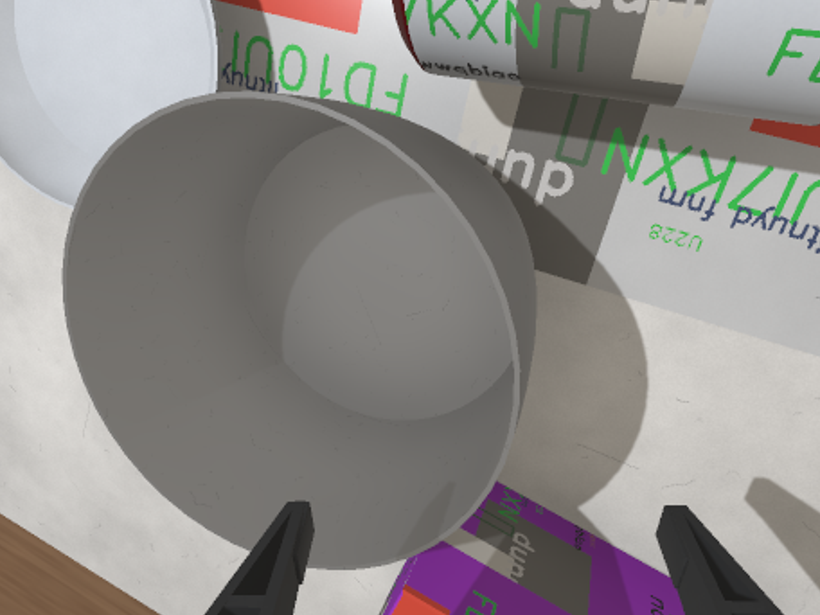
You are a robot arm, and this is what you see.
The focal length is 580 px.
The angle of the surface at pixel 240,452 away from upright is 4°.
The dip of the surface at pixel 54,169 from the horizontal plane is 50°.
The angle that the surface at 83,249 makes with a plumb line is 0°.
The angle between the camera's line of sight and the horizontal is 64°.
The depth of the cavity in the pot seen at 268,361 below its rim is 3.1 in.
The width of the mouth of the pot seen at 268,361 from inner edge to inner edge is 5.3 in.
